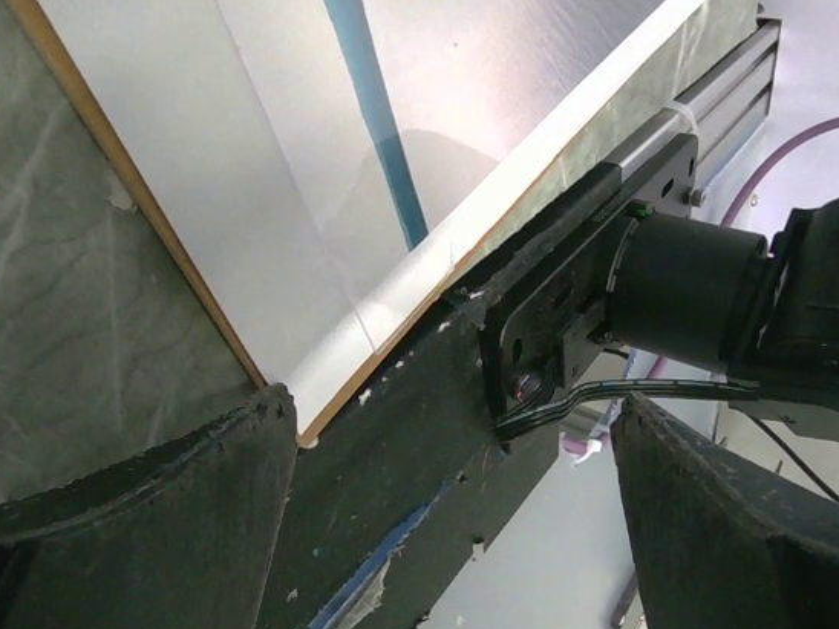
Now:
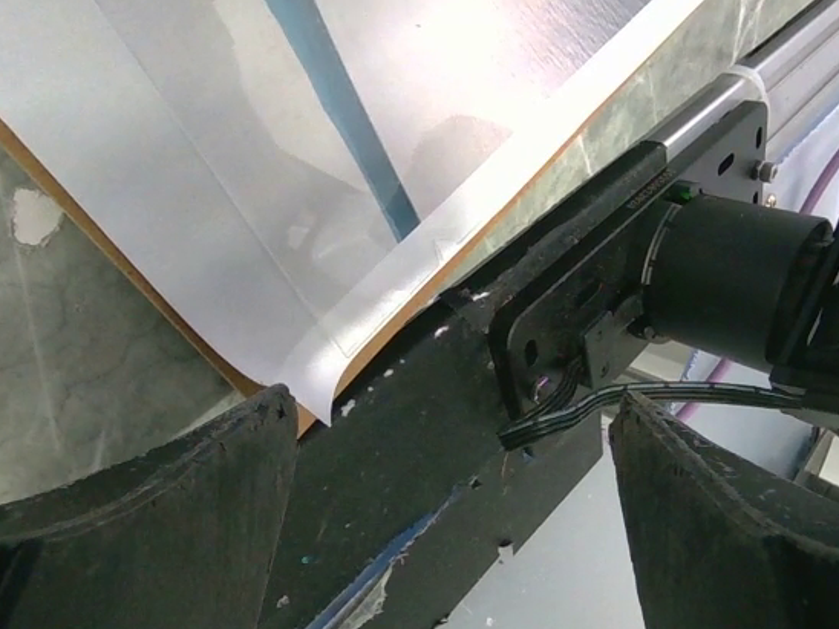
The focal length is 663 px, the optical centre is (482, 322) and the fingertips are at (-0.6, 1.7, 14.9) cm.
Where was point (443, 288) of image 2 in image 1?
[447, 286]
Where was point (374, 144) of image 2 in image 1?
[399, 156]
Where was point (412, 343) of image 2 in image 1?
[419, 337]
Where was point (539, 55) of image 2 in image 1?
[531, 87]
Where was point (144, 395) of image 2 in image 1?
[199, 372]
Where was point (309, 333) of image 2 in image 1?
[345, 318]
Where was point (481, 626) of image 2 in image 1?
[453, 625]
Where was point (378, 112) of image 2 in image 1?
[406, 125]
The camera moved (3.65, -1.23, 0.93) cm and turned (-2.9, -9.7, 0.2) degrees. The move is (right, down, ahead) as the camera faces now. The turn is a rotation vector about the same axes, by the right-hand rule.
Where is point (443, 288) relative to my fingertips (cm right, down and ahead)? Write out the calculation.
Same point in image 1: (447, 286)
Lens distortion: small
Corrected for the turn = (447, 286) rotated by (2.9, 9.7, -0.2) degrees = (560, 252)
Parallax in x = 560 - 443 = 117 px
Pixels from centre = 560 - 482 = 78 px
Depth = (focal length * move right - pixels from centre * move ahead) / parallax = (663 * 3.65 - 78 * 0.93) / 117 = (2419.95 - 72.54) / 117 = 2347.41 / 117 = 20.1 cm
Right of the camera = (x - centre x) * depth / focal length = (443 - 482) * 20.1 / 663 = -1.2 cm
Down from the camera = (y - centre y) * depth / focal length = (288 - 322) * 20.1 / 663 = -1.0 cm
From the fingertips = (right, down, depth) - fingertips = (-1.2, -1.0, 20.1) - (-0.6, 1.7, 14.9) = (-0.6, -2.7, 5.2) cm
Between the fingers? no
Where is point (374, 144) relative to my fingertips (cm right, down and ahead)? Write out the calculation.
Same point in image 1: (399, 156)
Lens distortion: small
Corrected for the turn = (399, 156) rotated by (2.9, 9.7, -0.2) degrees = (511, 121)
Parallax in x = 511 - 374 = 137 px
Pixels from centre = 511 - 482 = 29 px
Depth = (focal length * move right - pixels from centre * move ahead) / parallax = (663 * 3.65 - 29 * 0.93) / 137 = (2419.95 - 26.97) / 137 = 2392.98 / 137 = 17.5 cm
Right of the camera = (x - centre x) * depth / focal length = (374 - 482) * 17.5 / 663 = -2.9 cm
Down from the camera = (y - centre y) * depth / focal length = (144 - 322) * 17.5 / 663 = -4.7 cm
From the fingertips = (right, down, depth) - fingertips = (-2.9, -4.7, 17.5) - (-0.6, 1.7, 14.9) = (-2.3, -6.4, 2.6) cm
Between the fingers? no
